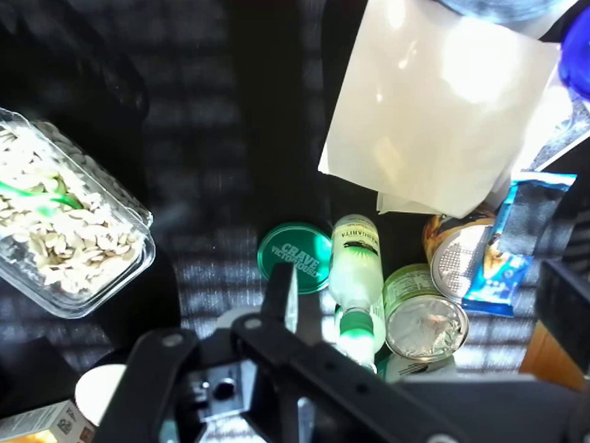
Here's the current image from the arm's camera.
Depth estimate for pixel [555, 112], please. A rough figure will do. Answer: about 0.39 m
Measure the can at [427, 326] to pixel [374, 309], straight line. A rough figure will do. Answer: about 0.11 m
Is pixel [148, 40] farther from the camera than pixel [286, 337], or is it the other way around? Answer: pixel [148, 40]
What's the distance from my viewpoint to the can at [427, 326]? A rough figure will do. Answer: about 0.45 m
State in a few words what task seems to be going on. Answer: Picking up or sorting waste items
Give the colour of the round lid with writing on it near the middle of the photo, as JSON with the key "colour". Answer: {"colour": "green"}
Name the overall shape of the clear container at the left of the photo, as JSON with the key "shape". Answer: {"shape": "rectangular"}
